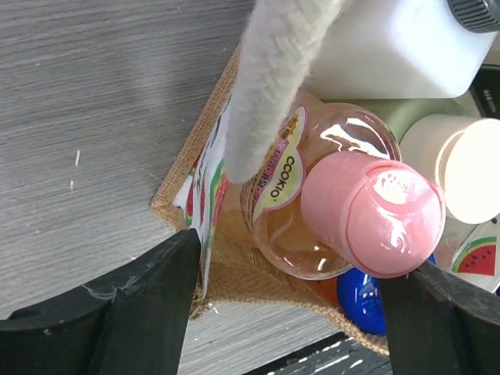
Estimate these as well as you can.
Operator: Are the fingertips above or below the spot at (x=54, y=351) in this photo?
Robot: above
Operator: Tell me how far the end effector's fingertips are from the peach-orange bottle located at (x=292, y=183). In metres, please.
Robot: 0.028 m
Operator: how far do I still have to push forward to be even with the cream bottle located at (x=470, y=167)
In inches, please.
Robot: 1.4 in
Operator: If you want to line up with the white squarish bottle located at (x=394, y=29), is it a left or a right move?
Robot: right
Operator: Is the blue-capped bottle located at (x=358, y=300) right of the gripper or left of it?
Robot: right
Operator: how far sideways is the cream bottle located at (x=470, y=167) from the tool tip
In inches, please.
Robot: right: 3.1 in
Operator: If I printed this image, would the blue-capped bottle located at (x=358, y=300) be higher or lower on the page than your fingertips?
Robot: lower
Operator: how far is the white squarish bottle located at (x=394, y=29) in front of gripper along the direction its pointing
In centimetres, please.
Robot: 4.9 cm
